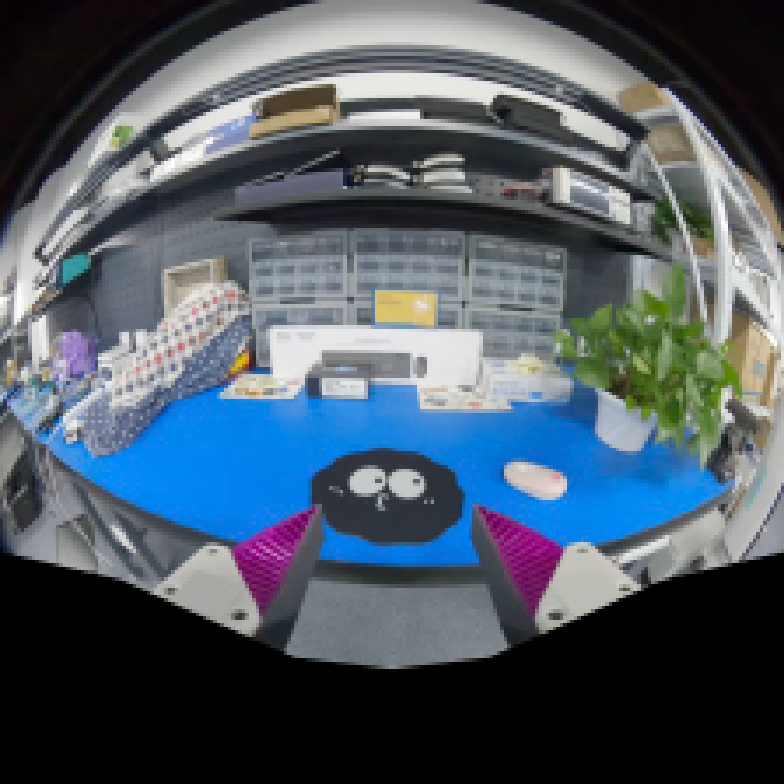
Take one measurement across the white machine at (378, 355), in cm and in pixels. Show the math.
Actual size ≈ 54.0 cm
Opposite edges: (270, 352), (480, 358)
Size in the image = sqrt((480 - 270)^2 + (358 - 352)^2) = 210 px
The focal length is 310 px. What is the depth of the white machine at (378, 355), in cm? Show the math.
Depth = focal length * actual size / size in the image = 310 * 54.0 / 210 = 79.7 cm
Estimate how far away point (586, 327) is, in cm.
54.5
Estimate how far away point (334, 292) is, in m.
0.756
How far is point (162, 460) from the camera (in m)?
0.433
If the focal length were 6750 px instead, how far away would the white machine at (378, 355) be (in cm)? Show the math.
Depth = focal length * actual size / size in the image = 6750 * 54.0 / 210 = 1735.7 cm
